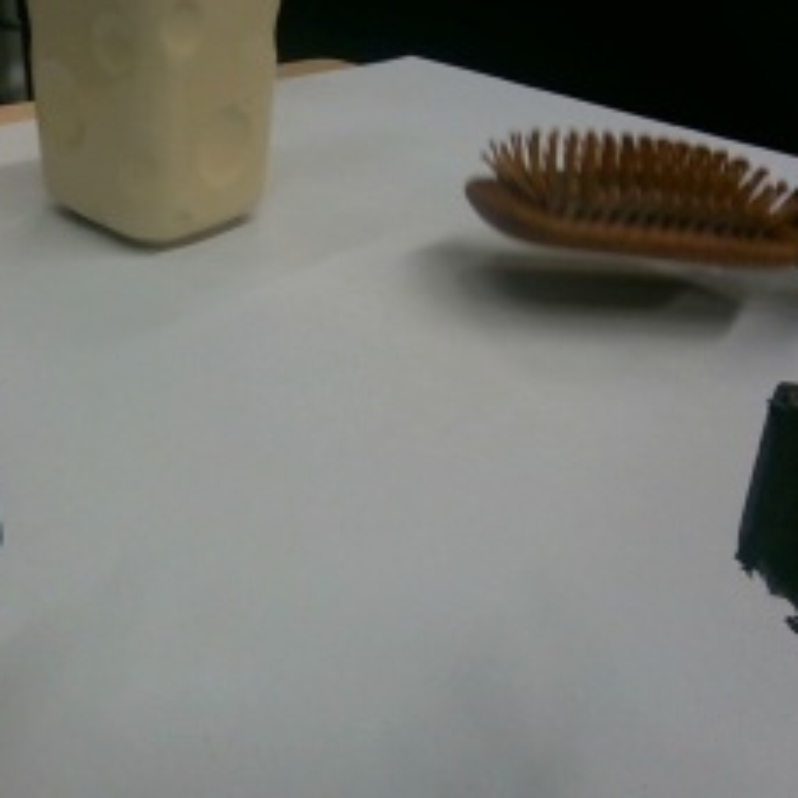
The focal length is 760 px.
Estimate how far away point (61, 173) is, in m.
0.329
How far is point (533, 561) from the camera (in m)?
0.196
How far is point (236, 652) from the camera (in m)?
0.164
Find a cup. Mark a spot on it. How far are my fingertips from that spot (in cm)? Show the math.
Where the fingertips would meet: at (366, 422), depth ≈ 11.2 cm
Cup: at (152, 92), depth ≈ 28.2 cm
Ahead = object depth - fingertip depth = 28.2 - 11.2 = 17.0 cm
Right of the fingertips ≈ -6.3 cm
Down from the fingertips ≈ -11.3 cm
Total distance = sqrt(ahead^2 + right^2 + down^2) = sqrt(17.0^2 + (-6.3)^2 + (-11.3)^2) = 21.4 cm
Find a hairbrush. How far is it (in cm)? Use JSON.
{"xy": [638, 204], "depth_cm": 28.5}
